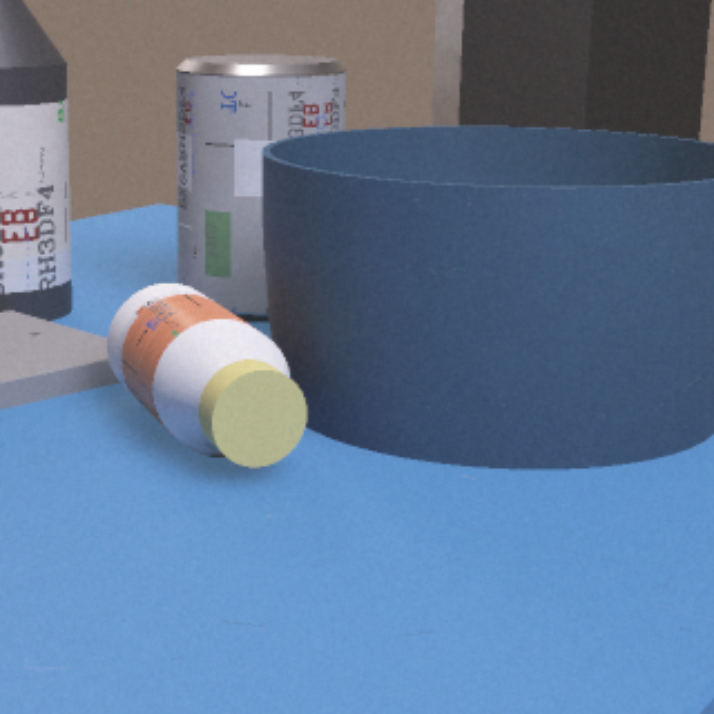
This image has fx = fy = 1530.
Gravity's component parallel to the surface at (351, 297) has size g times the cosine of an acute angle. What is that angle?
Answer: About 4 degrees.
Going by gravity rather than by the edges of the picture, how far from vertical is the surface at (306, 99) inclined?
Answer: About 0 degrees.
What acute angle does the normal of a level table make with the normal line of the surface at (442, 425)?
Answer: About 82 degrees.
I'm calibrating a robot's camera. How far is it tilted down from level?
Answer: About 14 degrees.
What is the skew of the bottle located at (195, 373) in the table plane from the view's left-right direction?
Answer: About 67 degrees.
